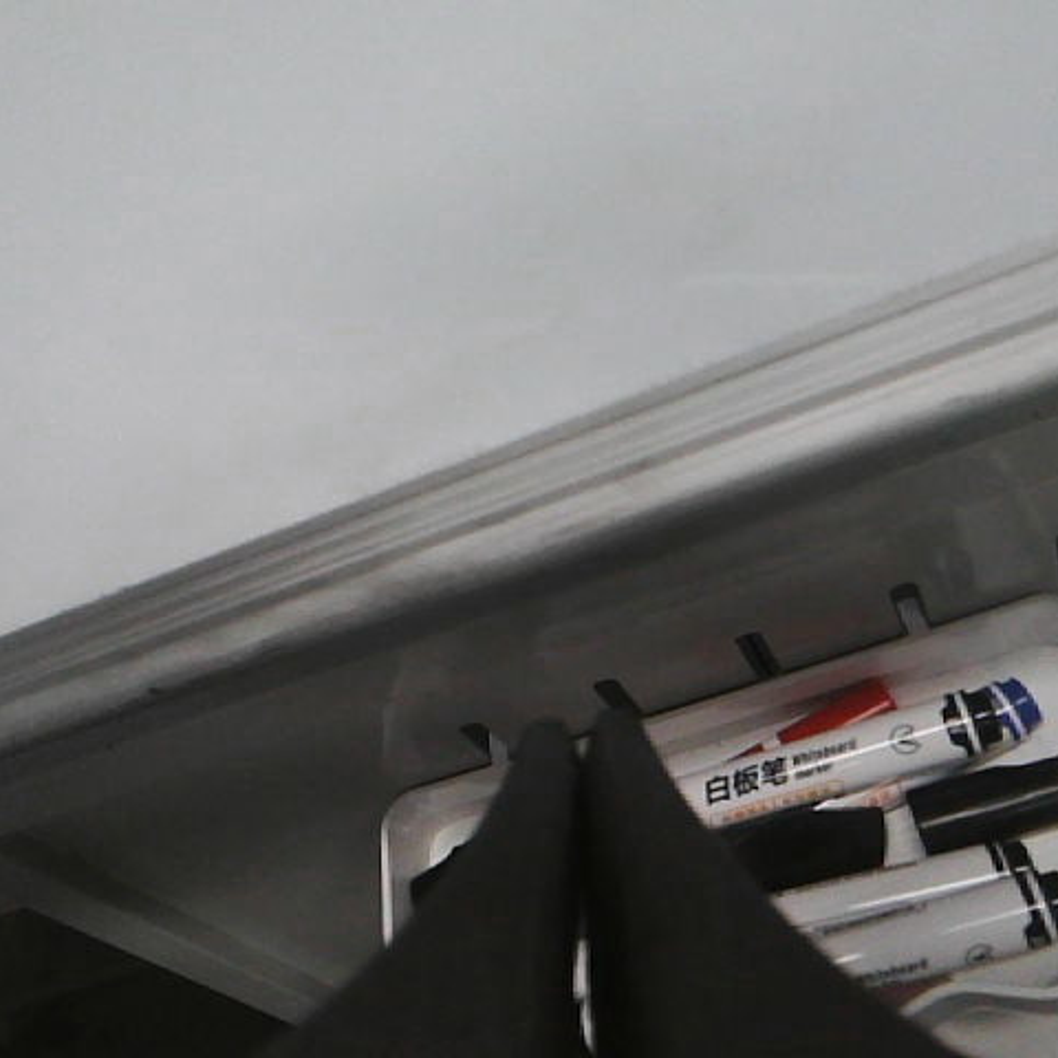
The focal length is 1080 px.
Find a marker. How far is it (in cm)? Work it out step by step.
Location: (944, 732)
Edges: (852, 725), (870, 786)
Size in the image = √((870 − 852)² + (786 − 725)²) = 64 px
Actual size ≈ 1.6 cm
Distance from the camera = focal length × actual size / size in the image = 1080 × 1.6 / 64 = 27.0 cm
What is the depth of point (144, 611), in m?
0.184
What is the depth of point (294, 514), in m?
0.178
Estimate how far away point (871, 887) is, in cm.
25.4
